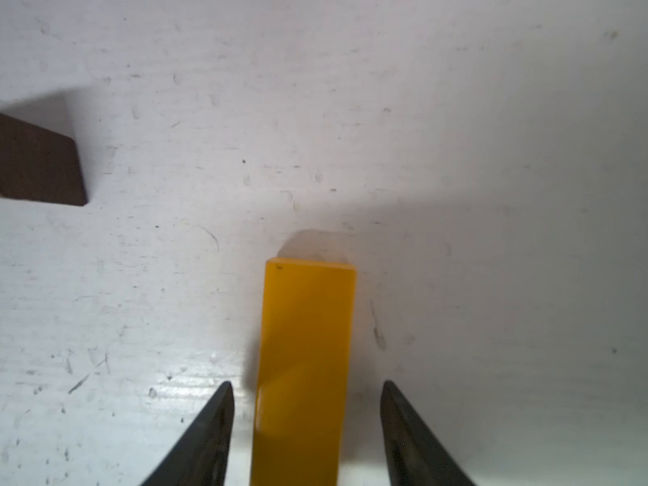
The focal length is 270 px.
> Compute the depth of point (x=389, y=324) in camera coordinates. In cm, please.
10.2cm
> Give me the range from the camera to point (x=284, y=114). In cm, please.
9.8cm
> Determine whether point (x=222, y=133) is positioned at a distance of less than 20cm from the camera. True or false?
true
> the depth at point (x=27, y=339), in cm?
10.3cm
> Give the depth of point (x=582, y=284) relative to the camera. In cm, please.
9.9cm
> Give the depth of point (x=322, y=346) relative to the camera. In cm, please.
8.8cm
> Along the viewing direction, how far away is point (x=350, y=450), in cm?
10.3cm
